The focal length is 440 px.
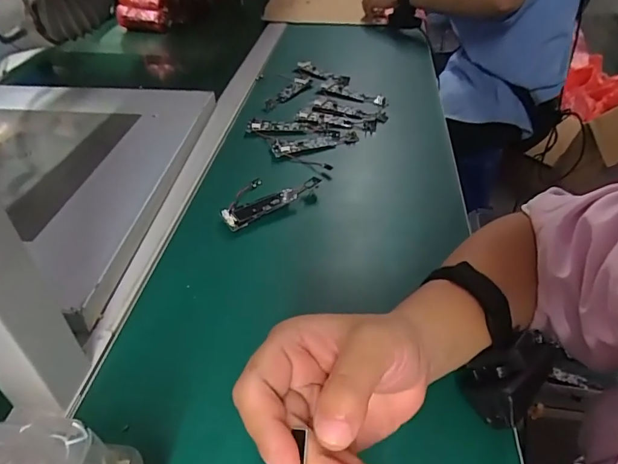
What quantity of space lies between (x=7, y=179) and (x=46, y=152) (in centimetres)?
10.0

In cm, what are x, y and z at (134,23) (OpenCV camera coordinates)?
(-40.8, -48.9, 104.3)

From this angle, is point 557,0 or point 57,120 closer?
point 57,120

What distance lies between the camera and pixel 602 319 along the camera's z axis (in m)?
0.262

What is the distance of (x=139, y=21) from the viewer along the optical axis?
1036 mm

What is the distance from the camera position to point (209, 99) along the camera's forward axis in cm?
64.8

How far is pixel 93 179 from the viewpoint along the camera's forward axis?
1.760 feet

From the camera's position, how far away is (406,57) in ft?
3.439

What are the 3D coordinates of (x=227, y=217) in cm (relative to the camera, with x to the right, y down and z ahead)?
(-8.3, -1.5, 45.3)

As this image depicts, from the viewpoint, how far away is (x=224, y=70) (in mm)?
1141

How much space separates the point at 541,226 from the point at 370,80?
868mm

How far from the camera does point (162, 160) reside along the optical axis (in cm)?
58.4

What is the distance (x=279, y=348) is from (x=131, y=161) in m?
0.456

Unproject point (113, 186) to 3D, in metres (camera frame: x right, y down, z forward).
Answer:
(-0.241, -0.056, 0.550)

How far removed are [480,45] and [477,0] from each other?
13.8cm

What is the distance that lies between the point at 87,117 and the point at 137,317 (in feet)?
1.280

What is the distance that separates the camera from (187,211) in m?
0.483

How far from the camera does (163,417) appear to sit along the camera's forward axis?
0.310 metres

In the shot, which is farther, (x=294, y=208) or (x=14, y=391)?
(x=294, y=208)

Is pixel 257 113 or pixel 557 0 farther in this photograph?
pixel 557 0

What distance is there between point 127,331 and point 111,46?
38.25 inches

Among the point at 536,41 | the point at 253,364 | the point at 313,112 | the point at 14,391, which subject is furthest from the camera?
the point at 536,41

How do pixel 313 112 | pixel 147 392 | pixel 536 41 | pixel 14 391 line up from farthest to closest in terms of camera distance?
pixel 536 41 > pixel 313 112 > pixel 147 392 > pixel 14 391
